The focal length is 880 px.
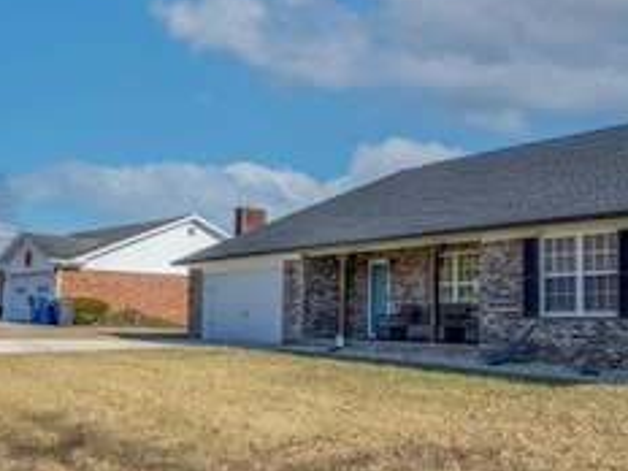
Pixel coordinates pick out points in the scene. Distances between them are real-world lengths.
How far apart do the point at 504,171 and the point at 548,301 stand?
211 inches

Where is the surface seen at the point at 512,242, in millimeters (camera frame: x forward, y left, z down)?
(16392, -3786, 137)

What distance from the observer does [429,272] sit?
2028cm

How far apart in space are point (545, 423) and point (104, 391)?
6.00 metres

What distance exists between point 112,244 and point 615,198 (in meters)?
30.7

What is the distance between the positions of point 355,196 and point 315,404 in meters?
15.1

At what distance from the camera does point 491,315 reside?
55.3 feet

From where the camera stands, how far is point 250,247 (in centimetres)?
2500

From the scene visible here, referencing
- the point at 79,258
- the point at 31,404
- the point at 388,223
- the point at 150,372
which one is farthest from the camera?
the point at 79,258

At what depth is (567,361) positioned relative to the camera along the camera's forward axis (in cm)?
1497

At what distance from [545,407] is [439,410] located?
4.20 feet

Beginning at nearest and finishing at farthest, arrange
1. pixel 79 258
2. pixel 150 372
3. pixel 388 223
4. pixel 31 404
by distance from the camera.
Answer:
pixel 31 404, pixel 150 372, pixel 388 223, pixel 79 258

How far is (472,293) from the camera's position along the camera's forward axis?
19144 millimetres

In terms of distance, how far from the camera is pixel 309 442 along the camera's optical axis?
27.2 ft

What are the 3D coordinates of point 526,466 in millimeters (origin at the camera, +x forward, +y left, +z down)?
(6954, -1730, 1900)

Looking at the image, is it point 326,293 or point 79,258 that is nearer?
point 326,293

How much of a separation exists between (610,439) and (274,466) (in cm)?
314

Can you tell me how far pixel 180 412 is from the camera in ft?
33.8

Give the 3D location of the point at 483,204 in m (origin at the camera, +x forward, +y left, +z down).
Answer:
(18.12, -3.54, -0.64)

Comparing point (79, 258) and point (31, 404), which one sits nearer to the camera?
point (31, 404)

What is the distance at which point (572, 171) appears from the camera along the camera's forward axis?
1759cm

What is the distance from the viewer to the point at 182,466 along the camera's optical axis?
296 inches
